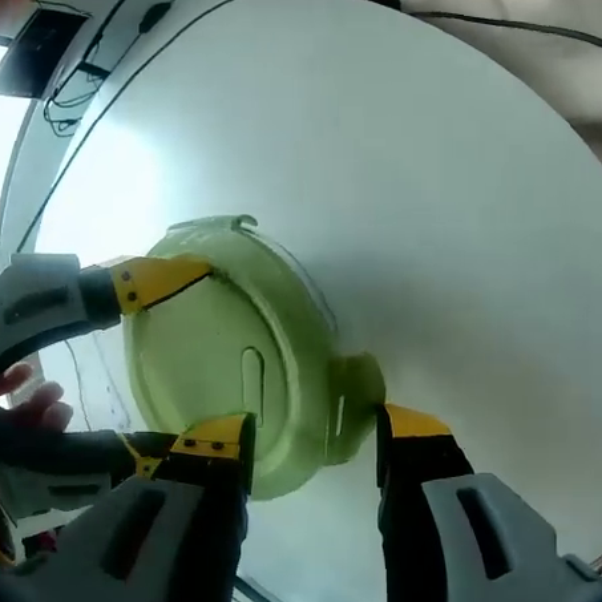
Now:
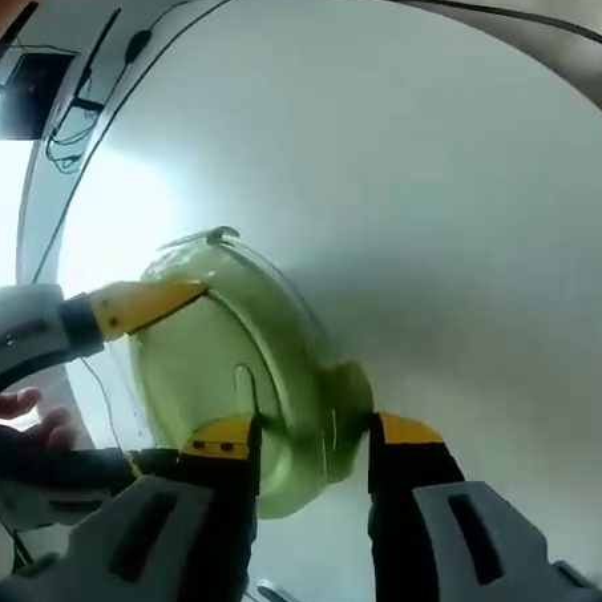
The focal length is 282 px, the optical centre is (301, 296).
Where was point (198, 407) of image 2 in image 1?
[198, 389]
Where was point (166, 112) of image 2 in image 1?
[179, 89]
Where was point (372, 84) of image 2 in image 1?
[396, 101]
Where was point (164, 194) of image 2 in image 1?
[167, 171]
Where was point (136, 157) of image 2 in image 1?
[140, 129]
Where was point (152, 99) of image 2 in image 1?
[164, 73]
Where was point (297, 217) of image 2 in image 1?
[307, 214]
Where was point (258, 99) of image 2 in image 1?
[280, 92]
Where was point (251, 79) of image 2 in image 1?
[275, 71]
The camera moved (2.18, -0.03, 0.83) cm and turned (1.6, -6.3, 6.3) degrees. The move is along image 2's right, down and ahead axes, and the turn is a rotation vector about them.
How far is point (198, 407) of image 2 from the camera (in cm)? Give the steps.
In image 1: (198, 389)
Lens distortion: too large to triangulate
Estimated depth ≈ 14.9 cm
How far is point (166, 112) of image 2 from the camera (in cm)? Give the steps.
In image 1: (179, 89)
Lens distortion: too large to triangulate
Estimated depth ≈ 27.5 cm
